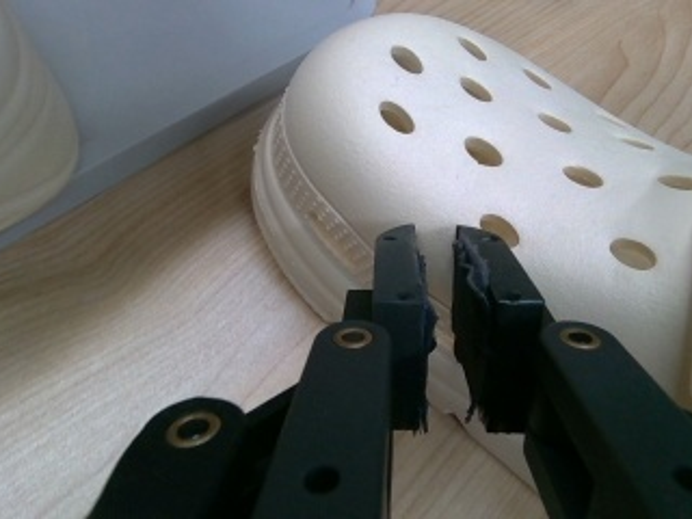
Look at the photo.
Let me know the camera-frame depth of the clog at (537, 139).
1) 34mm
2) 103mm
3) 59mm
2
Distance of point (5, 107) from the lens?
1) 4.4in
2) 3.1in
1
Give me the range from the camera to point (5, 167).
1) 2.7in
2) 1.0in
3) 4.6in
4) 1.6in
3
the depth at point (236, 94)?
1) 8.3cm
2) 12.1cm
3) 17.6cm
3
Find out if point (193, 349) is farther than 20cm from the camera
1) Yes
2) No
2
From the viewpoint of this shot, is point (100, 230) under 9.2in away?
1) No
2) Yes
2
